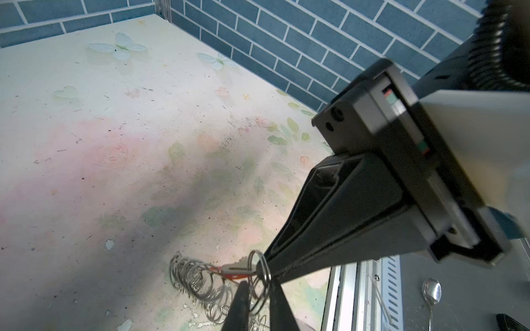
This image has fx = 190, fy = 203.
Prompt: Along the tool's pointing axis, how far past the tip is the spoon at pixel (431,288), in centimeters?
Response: 15.5 centimeters

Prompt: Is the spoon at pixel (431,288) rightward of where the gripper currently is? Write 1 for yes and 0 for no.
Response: 1

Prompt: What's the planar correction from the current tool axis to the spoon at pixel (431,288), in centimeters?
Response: right: 31.8 centimeters, down: 23.6 centimeters

